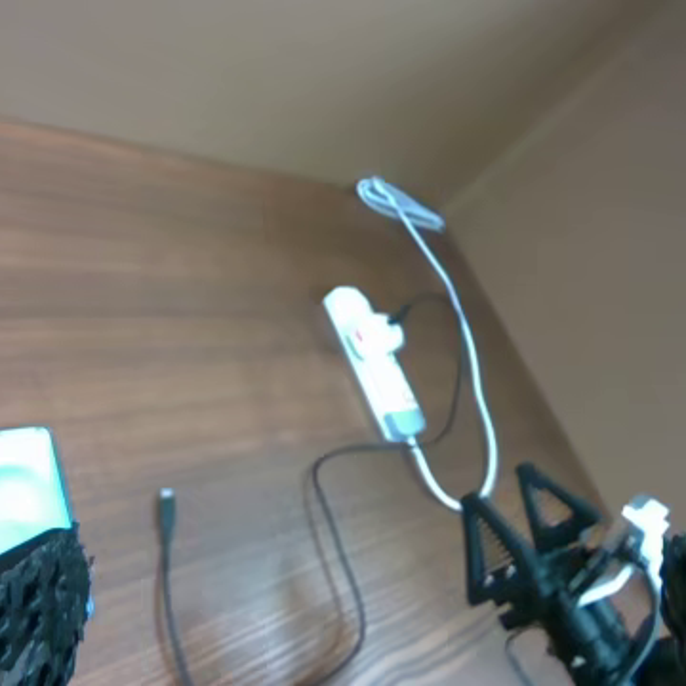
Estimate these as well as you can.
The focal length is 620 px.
Input: How far does the hand have to reach forward to get level with the phone located at (6, 488)?
1: 26.5 cm
2: 109.2 cm
3: 53.8 cm
Output: 1: 26.5 cm
Input: How far to the left or right of where the gripper is pointing is the phone located at (6, 488)?
1: 26.3 cm to the left
2: 26.3 cm to the right
Output: 1: 26.3 cm to the left
